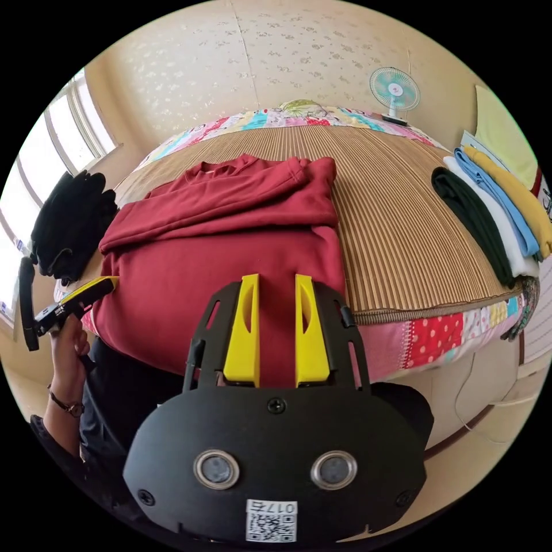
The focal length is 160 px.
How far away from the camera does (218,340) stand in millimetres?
73

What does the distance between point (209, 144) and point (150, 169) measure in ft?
1.279

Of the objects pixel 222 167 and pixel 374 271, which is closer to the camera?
pixel 374 271

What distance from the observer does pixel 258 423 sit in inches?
1.53

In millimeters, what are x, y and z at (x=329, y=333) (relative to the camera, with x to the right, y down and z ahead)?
(27, 27, 76)

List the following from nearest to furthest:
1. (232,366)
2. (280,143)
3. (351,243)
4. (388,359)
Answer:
(232,366) → (388,359) → (351,243) → (280,143)

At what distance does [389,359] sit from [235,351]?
0.187 meters

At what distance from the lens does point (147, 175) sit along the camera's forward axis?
0.568 meters

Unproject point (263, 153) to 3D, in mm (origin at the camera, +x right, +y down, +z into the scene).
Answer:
(-42, -400, 415)

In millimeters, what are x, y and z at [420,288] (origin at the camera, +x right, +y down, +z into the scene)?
(196, 11, 165)

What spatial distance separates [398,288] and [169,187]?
550mm

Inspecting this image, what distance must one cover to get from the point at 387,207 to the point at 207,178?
0.404 m

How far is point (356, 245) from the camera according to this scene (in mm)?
209

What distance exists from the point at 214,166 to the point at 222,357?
19.18 inches

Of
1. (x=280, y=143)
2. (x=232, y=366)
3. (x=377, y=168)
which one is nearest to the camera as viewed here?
(x=232, y=366)

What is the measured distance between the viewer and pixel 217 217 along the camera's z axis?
21.7cm

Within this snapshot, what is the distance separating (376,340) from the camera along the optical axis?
0.512 feet

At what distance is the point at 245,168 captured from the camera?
31.5 centimetres

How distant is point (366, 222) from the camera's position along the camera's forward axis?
229 millimetres

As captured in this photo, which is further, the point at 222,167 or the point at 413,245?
the point at 222,167

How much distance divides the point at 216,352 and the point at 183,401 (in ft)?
0.091

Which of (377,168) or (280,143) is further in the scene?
(280,143)

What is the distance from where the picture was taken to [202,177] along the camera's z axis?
333mm
